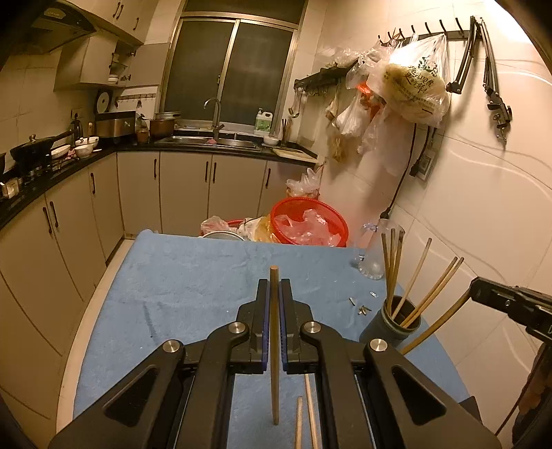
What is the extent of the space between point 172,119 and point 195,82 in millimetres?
457

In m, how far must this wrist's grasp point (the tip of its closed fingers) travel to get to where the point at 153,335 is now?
0.268

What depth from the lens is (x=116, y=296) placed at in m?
0.295

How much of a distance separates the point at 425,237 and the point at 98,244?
5.465 ft

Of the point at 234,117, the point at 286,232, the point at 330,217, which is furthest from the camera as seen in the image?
the point at 234,117

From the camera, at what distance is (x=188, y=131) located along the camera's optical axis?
1598mm

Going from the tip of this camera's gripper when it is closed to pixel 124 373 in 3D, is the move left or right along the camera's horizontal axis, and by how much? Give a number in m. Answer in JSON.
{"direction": "left", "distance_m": 0.213}

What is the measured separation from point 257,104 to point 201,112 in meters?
0.513

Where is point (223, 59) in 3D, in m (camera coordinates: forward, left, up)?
(1.399, 0.455, 1.514)

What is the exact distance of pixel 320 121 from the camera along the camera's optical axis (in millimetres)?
1324

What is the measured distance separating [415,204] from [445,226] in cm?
14.6

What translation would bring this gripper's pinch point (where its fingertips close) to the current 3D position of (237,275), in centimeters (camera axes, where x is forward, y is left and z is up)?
(30.6, 7.8, -6.0)

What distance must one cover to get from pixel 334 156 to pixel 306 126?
0.686 meters

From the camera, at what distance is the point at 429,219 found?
0.530 meters

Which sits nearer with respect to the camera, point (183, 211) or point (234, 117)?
point (183, 211)

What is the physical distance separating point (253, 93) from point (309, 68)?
57.2cm

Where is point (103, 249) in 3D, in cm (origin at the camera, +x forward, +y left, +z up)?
(107.6, 115.1, -13.3)

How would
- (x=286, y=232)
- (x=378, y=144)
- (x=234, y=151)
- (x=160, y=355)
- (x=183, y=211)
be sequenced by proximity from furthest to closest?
(x=183, y=211) → (x=234, y=151) → (x=286, y=232) → (x=378, y=144) → (x=160, y=355)

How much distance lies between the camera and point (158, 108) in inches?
57.32

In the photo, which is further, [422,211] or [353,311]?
[422,211]

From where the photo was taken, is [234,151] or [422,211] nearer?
[422,211]

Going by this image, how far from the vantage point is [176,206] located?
1.405 meters

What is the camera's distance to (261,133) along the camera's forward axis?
1748 millimetres

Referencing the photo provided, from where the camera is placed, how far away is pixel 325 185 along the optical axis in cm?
125.4

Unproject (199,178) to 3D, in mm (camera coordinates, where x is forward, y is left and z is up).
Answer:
(1332, 506, 346)

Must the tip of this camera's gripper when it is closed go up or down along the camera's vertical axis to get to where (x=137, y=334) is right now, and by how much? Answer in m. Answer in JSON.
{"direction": "down", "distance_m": 0.131}

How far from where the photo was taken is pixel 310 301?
16.27 inches
